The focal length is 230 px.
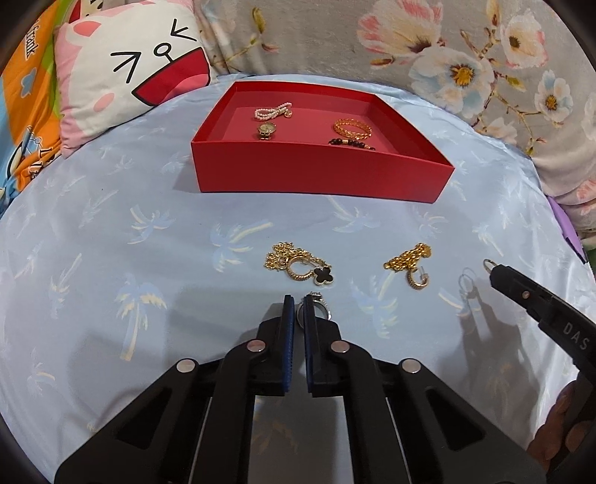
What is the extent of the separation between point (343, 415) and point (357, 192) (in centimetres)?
17.7

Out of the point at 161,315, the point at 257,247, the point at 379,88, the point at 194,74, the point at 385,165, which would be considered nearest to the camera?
the point at 161,315

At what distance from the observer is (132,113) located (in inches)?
11.26

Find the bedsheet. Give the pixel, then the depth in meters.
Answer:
(149, 231), 0.151 meters

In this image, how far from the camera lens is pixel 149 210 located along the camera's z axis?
0.164 m

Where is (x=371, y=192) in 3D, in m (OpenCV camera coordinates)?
(0.069, -0.046, 0.203)

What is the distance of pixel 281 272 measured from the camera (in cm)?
14.5

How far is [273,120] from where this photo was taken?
29.8 cm

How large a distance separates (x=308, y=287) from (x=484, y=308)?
15.3 cm

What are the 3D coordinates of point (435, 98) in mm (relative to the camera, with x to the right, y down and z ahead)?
(335, -351, 405)

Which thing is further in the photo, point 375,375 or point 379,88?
point 379,88

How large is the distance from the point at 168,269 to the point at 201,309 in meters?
0.038

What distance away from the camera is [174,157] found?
21.7 centimetres

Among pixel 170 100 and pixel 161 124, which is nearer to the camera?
pixel 161 124

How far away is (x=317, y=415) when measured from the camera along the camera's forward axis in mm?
92

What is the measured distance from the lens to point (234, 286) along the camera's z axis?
0.441 ft

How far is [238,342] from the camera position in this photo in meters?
0.114

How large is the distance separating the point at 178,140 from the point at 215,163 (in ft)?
0.443
